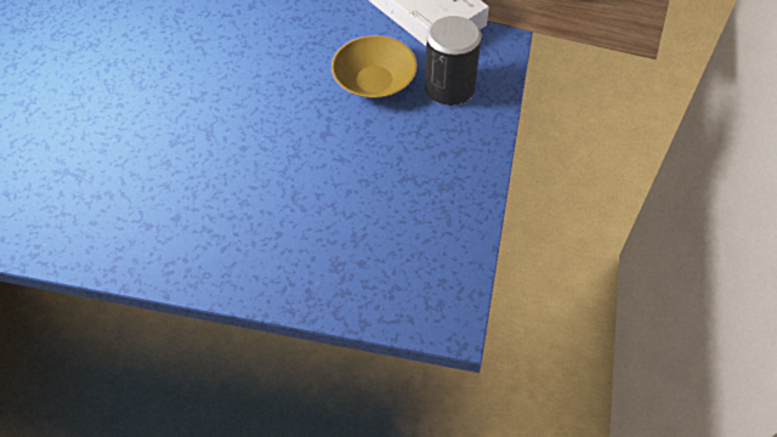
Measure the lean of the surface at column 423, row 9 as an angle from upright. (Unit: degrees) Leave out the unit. 90
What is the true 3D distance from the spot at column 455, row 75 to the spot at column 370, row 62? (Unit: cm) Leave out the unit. 16
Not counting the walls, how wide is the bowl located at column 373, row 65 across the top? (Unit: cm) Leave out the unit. 12
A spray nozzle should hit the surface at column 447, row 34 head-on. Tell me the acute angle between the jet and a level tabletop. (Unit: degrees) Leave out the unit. 90
